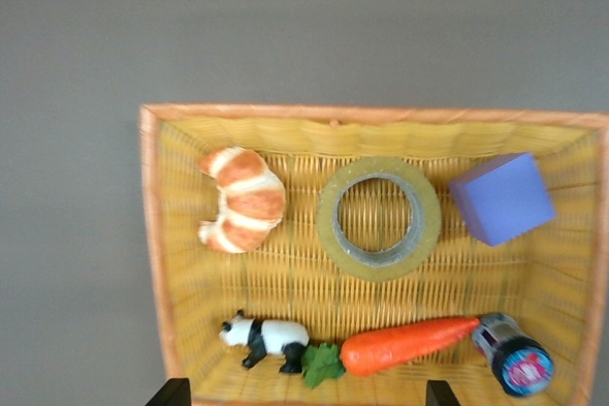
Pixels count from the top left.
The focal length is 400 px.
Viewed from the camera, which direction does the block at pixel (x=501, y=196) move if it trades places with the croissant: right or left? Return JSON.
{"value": "left"}
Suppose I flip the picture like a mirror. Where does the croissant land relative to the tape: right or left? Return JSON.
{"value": "right"}
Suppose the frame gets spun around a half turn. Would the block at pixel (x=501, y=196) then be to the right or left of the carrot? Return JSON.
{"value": "left"}
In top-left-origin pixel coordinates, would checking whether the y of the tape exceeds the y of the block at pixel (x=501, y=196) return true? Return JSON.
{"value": "yes"}
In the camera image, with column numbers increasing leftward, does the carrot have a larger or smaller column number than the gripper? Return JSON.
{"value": "smaller"}
